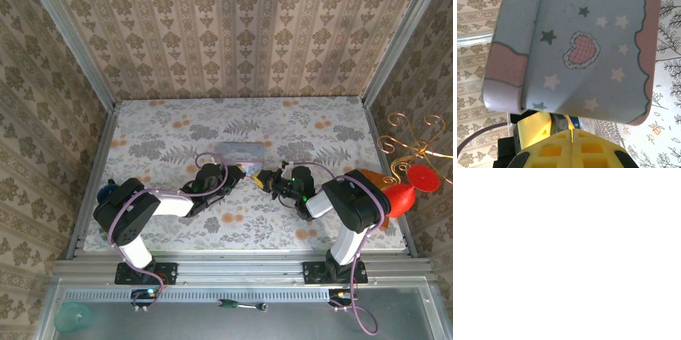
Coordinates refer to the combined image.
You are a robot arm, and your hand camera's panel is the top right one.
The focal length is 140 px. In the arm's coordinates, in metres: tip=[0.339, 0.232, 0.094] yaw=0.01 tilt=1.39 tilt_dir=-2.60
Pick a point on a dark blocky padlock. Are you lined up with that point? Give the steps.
Dark blocky padlock: at (561, 124)
Where the gripper would land if lowered straight down: (674, 110)
Offset right in the image ≈ -0.016 m
Offset up in the image ≈ -0.020 m
Image right, in the arm's axes = (cos(yaw), sin(yaw)) = (cos(0.01), sin(0.01)) = (1.000, 0.010)
Image up, in the arm's axes = (-sin(yaw), cos(yaw)) = (-0.010, 1.000)
Move = offset right · image right + offset up · image up = -0.016 · (1.000, 0.010) + (-0.020) · (-0.010, 1.000) = (-0.016, -0.020) m
New position = tip + move = (0.339, 0.232) + (-0.016, -0.020) = (0.323, 0.212) m
Length of the move = √((-0.016)² + (-0.020)²) = 0.026 m
Lined up (within 0.02 m)? 0.026 ≥ 0.02, so no
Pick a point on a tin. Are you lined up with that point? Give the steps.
Tin: at (579, 59)
Where the gripper would land if lowered straight down: (674, 110)
Offset right in the image ≈ -0.019 m
Offset up in the image ≈ 0.051 m
Image right, in the arm's axes = (cos(yaw), sin(yaw)) = (cos(0.01), sin(0.01)) = (1.000, 0.010)
Image up, in the arm's axes = (-sin(yaw), cos(yaw)) = (-0.010, 1.000)
Move = offset right · image right + offset up · image up = -0.019 · (1.000, 0.010) + 0.051 · (-0.010, 1.000) = (-0.020, 0.051) m
New position = tip + move = (0.339, 0.232) + (-0.020, 0.051) = (0.319, 0.283) m
Length of the move = √((-0.020)² + 0.051²) = 0.055 m
Lined up (within 0.02 m)? 0.055 ≥ 0.02, so no
